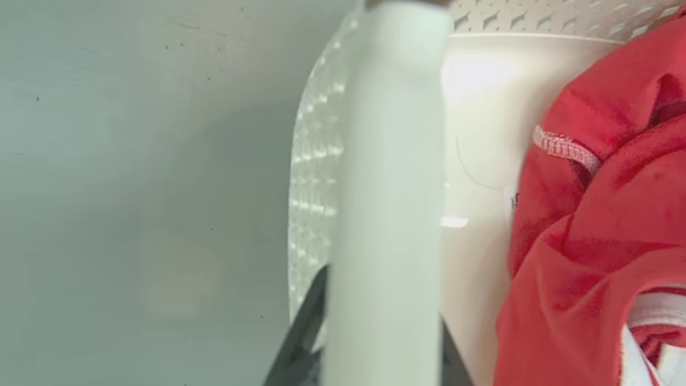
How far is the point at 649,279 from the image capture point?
16.1cm

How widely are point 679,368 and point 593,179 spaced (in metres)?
0.069

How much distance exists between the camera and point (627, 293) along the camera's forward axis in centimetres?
16.1

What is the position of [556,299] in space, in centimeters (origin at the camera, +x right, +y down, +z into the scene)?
(7.1, 3.5, 18.1)

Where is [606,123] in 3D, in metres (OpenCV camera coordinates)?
(0.092, -0.024, 0.198)

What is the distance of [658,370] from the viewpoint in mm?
170

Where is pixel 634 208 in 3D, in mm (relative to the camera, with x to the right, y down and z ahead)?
(96, 5, 182)

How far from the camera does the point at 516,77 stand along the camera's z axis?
21.1cm

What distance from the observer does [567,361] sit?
169mm

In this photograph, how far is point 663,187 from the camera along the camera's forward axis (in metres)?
0.180

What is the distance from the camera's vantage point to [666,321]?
0.539 ft

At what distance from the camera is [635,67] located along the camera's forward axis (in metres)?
0.192

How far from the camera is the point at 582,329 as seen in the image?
0.549 feet
